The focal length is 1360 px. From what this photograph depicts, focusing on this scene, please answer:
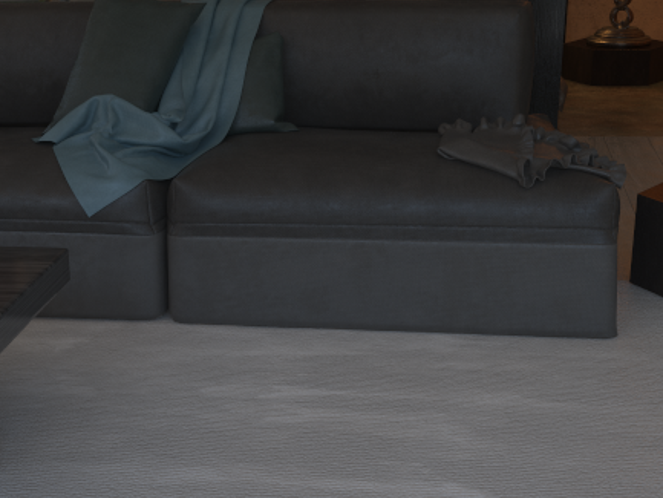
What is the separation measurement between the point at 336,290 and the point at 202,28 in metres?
0.88

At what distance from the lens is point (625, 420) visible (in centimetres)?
271

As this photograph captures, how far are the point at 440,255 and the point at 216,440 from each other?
0.81 m

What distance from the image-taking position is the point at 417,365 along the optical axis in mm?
2983

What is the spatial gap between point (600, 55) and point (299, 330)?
6488 mm

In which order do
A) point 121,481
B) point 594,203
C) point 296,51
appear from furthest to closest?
point 296,51 → point 594,203 → point 121,481

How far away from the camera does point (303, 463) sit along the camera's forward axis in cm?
249

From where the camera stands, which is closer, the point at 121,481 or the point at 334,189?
the point at 121,481

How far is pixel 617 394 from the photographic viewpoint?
2.84 meters

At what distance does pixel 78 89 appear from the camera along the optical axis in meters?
3.50

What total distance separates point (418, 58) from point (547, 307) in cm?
80

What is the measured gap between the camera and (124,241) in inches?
127

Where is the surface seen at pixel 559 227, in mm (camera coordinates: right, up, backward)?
(501, 43, -3106)

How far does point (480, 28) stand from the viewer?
3.55 m

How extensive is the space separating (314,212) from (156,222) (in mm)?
388

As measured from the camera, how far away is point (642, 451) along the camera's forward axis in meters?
2.56

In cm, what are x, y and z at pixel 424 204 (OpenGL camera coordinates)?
(21, 10, -313)

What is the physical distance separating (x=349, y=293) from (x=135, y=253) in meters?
0.52

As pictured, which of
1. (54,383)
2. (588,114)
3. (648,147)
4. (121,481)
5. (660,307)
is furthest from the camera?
(588,114)

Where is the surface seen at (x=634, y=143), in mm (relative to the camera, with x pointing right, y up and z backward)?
(1118, 384, -5283)

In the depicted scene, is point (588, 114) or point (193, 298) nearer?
point (193, 298)

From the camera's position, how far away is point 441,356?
3043 millimetres

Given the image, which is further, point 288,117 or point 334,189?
point 288,117
